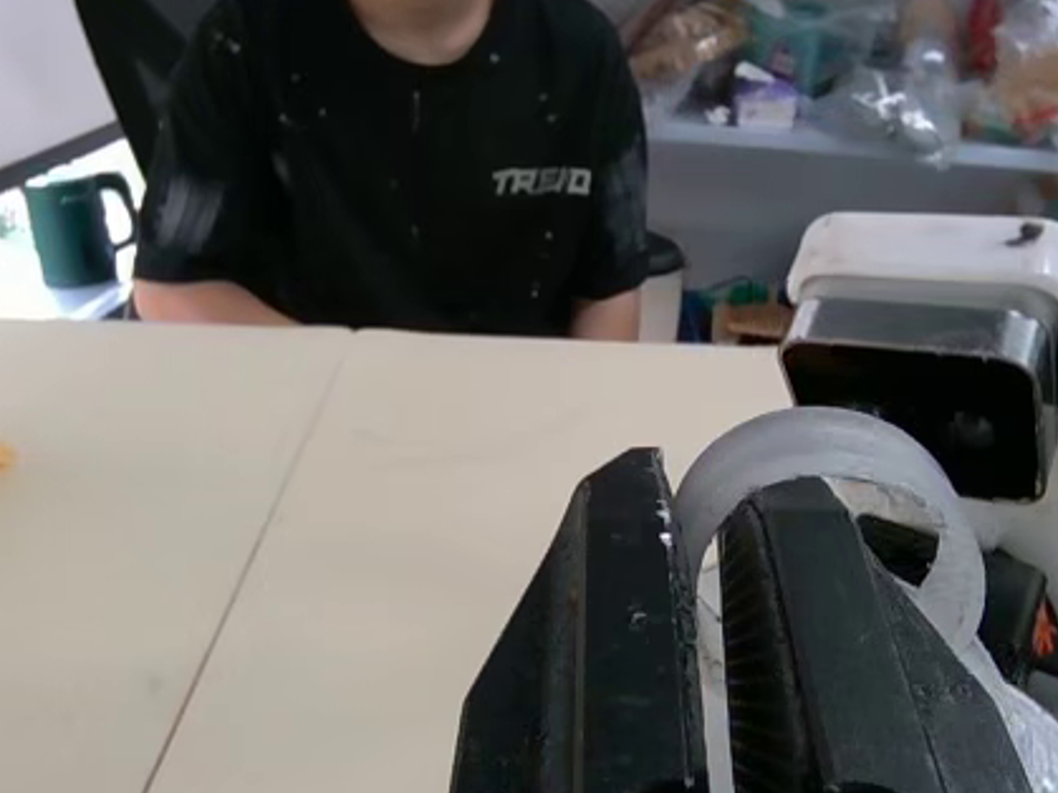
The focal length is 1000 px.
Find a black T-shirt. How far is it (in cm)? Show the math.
Location: (347, 180)
Edge pixels: (164, 125), (645, 147)
Size in pixels = sqrt((645 - 164)^2 + (147 - 125)^2) = 482 px
Actual size ≈ 43.5 cm
Distance = focal length * actual size / size in pixels = 1000 * 43.5 / 482 = 90.2 cm
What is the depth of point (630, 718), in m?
0.062
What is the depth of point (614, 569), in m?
0.074
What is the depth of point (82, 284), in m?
1.414
